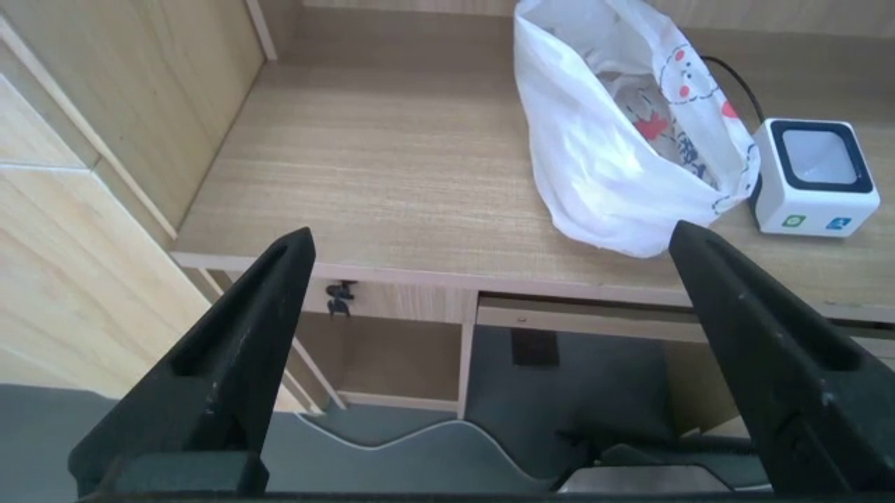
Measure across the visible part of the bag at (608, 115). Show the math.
True size ≈ 20.0 cm
Endpoints: (531, 160), (702, 62)
Size in pixels = √((702 - 531)² + (160 - 62)²) = 197 px
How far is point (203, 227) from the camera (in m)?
0.485
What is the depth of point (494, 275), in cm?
45.6
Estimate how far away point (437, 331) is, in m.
1.060
